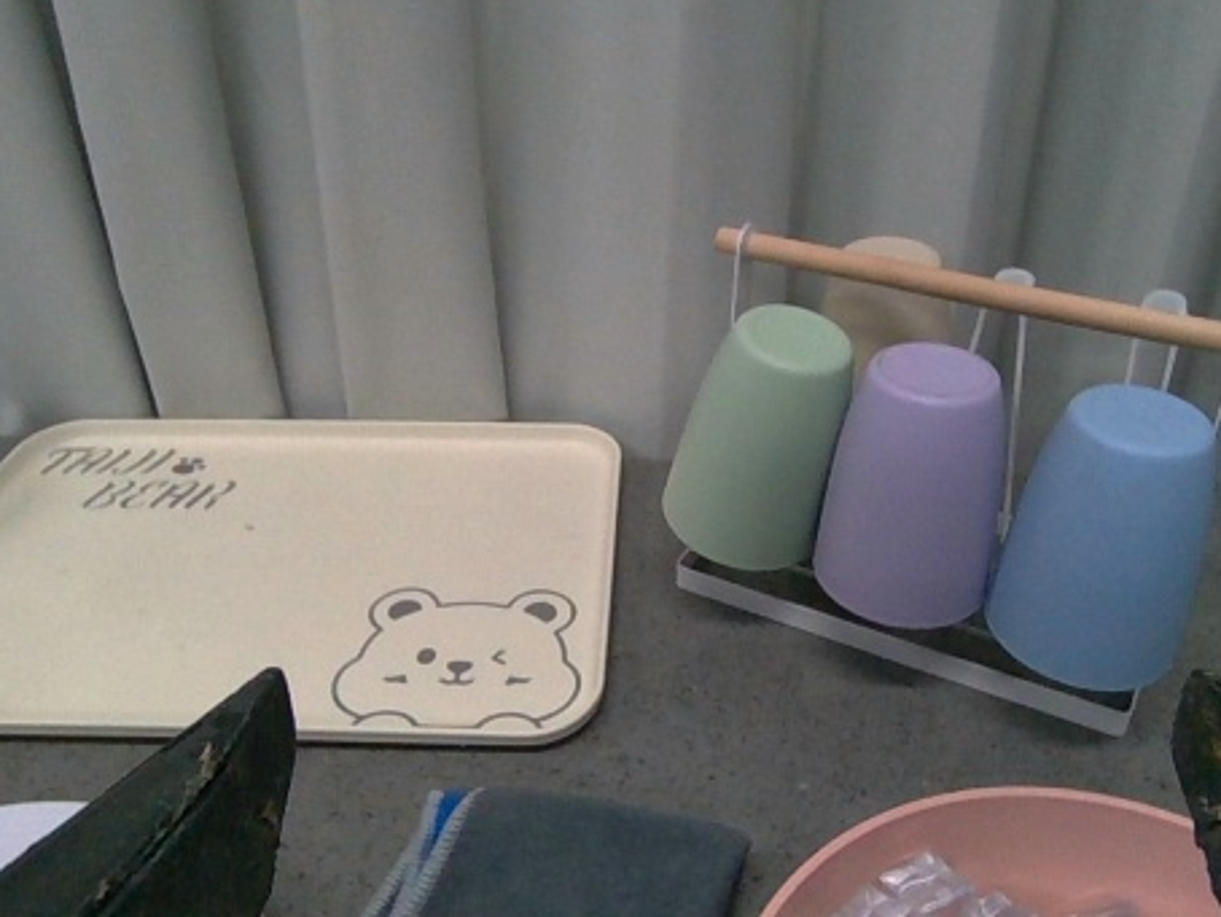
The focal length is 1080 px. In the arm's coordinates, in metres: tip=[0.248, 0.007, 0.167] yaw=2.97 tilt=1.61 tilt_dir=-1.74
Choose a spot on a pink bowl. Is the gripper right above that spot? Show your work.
Pink bowl: at (832, 894)
Spot straight below the gripper: below the image
Offset right in the image: about 0.045 m
Offset up in the image: about 0.137 m
Image right, in the arm's axes = (cos(yaw), sin(yaw)) = (cos(2.97), sin(2.97)) = (-0.985, 0.171)
Image up, in the arm's axes = (-sin(yaw), cos(yaw)) = (-0.171, -0.985)
Move = offset right * image right + offset up * image up = 0.045 * (-0.985, 0.171) + 0.137 * (-0.171, -0.985) = (-0.068, -0.127) m
Target = tip + move = (0.248, 0.007) + (-0.068, -0.127) = (0.180, -0.120) m
Distance to move = sqrt((-0.068)^2 + (-0.127)^2) = 0.144 m
Lined up (within 0.02 m)? 0.144 >= 0.02, so no
